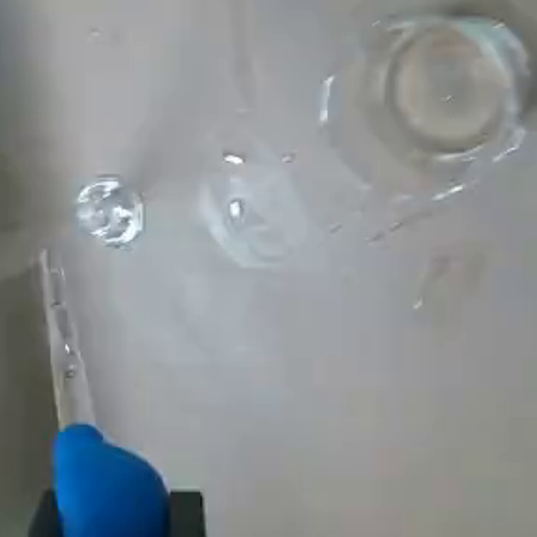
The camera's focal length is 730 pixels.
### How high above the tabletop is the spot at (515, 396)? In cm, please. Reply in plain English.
It's 0.0 centimeters up.

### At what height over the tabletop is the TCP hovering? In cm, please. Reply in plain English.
The drop is 38.4 centimeters.

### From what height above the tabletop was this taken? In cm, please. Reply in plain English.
The camera is at 49.2 centimeters.

